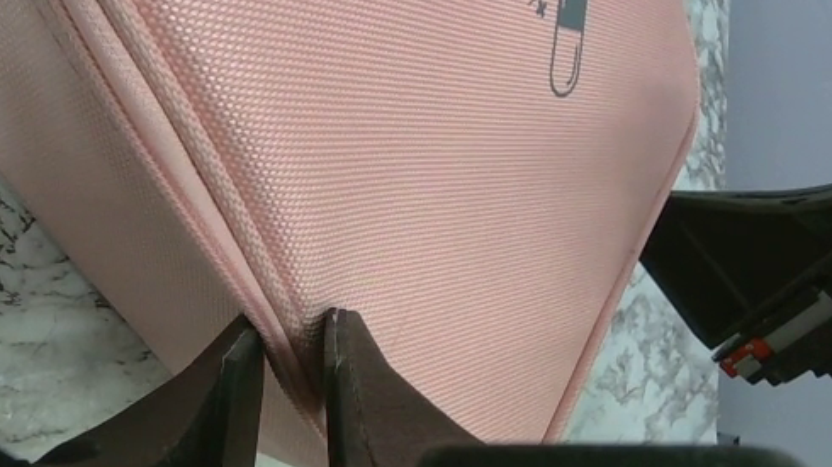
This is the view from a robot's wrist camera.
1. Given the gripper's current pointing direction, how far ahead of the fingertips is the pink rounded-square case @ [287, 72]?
approximately 0.020 m
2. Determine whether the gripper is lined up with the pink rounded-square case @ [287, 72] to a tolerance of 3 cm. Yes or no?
no
